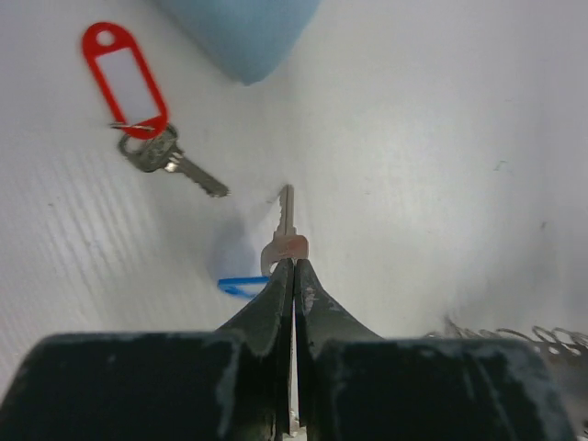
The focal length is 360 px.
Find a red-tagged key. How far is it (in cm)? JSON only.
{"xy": [113, 54], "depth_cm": 14.7}
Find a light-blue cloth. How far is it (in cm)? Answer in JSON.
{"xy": [248, 36], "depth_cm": 14.0}
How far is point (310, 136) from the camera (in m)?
0.185
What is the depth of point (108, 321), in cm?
16.7
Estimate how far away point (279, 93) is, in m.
0.176
